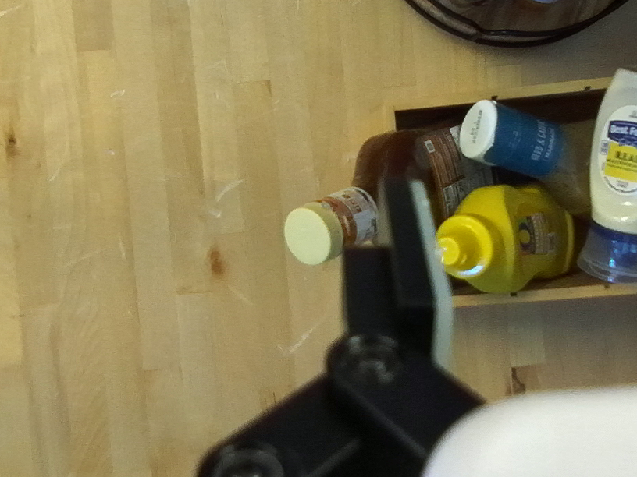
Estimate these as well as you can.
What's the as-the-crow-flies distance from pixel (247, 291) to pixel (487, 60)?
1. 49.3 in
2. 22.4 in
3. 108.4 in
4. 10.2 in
4.
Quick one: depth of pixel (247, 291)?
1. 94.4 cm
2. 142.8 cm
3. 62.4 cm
3.
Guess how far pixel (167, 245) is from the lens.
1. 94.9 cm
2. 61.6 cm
2.
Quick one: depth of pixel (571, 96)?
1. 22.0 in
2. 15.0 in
1.
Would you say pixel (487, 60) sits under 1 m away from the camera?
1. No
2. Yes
2.
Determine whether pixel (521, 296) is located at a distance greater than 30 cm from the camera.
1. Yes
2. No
1.
